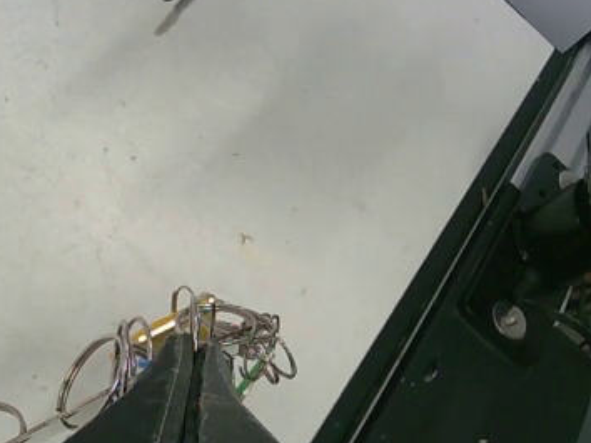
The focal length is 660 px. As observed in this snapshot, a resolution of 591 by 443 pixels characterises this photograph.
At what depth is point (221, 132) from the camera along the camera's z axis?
0.445 meters

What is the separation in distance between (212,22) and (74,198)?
7.33 inches

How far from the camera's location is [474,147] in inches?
22.25

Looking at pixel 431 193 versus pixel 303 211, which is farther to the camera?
pixel 431 193

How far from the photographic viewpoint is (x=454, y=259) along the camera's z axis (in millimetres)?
499

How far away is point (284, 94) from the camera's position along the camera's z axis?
48.9 centimetres

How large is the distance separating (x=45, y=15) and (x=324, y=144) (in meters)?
0.208

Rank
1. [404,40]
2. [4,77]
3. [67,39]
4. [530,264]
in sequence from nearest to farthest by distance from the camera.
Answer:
[4,77] → [67,39] → [530,264] → [404,40]

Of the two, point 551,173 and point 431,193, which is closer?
point 431,193

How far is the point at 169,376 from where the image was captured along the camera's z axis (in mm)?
113

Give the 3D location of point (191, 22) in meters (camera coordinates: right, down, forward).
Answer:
(-0.076, -0.142, 0.477)

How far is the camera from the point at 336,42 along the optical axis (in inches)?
21.31

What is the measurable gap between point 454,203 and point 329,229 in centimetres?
12.3

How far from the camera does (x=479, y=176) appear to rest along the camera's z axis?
0.553 meters

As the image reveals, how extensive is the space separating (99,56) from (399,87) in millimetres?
246

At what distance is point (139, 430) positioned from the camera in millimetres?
87

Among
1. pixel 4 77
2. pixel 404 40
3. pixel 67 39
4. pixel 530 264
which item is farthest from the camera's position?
pixel 404 40

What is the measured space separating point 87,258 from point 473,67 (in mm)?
401

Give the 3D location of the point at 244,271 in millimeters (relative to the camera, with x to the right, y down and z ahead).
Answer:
(-32, 31, 405)

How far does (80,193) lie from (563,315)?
1.195ft

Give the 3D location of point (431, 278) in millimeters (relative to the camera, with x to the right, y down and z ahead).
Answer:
(95, 41, 479)

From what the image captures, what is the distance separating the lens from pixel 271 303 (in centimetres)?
40.3

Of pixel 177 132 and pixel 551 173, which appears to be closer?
pixel 177 132
